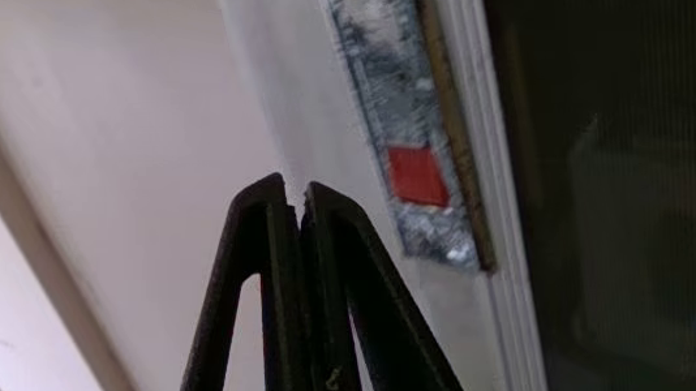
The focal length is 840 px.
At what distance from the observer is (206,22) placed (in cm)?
56.5

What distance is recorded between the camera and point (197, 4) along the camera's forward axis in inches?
21.99

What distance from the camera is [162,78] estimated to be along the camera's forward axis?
63.3 centimetres

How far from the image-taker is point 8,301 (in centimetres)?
109.0

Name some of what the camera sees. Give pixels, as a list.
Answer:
- silver latch [398,84]

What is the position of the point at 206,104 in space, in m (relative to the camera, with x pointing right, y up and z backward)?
(-0.107, 0.067, -0.621)

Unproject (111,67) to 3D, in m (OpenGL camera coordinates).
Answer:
(-0.192, 0.104, -0.666)

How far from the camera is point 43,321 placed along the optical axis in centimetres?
105.0

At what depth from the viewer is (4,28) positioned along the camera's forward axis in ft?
2.400

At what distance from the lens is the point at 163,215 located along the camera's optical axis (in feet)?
2.513

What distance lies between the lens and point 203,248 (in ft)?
2.483
